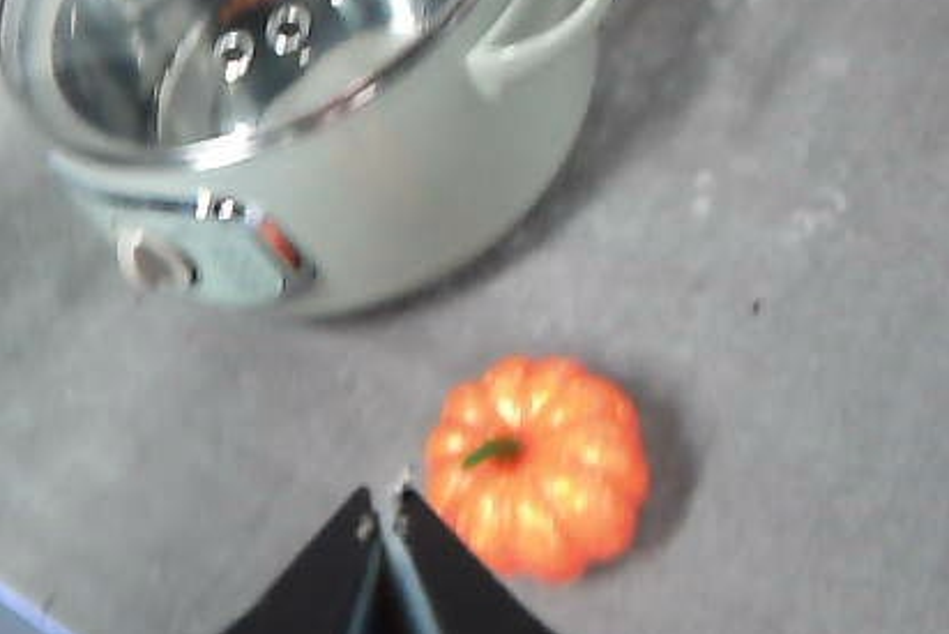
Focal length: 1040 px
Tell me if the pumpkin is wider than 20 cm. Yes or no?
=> No
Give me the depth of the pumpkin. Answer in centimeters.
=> Approximately 36.1 cm.
